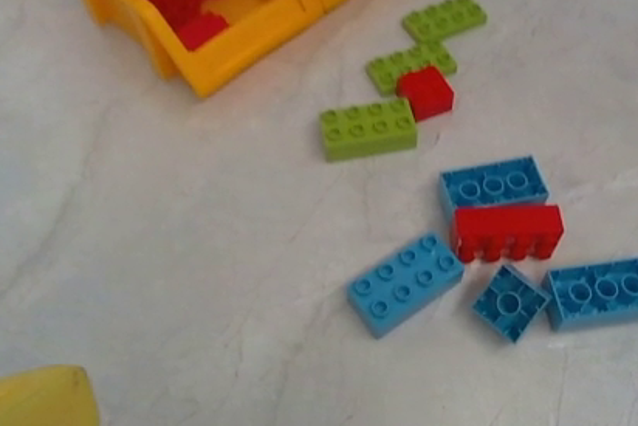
### If this photo were flipped top to bottom, would the red lego at (517, 231) appear to the left or right of the studs-up blue brick at (391, 293)?
1) left
2) right
2

### Would a sideways shift to the camera's left take the gripper away from or toward the red lego at (517, 231)?
1) away from
2) toward
1

